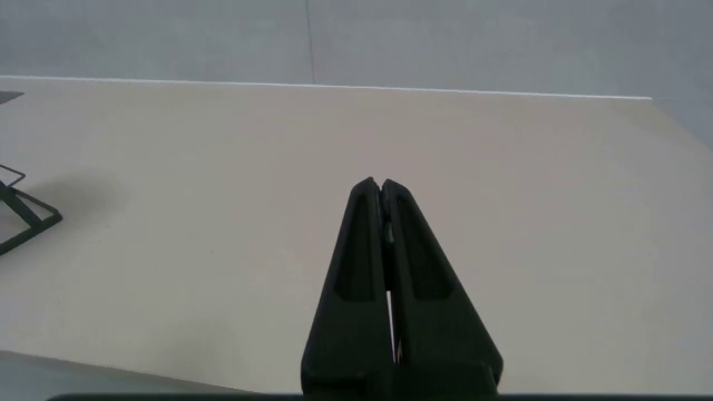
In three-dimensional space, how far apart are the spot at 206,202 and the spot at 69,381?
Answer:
About 8 in.
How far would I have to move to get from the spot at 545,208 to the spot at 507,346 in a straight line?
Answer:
Just about 7 in.
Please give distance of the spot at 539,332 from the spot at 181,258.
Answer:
Best guess: 14 in.
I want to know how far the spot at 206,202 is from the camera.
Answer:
18 in, roughly.
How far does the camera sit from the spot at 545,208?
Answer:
Approximately 16 in.
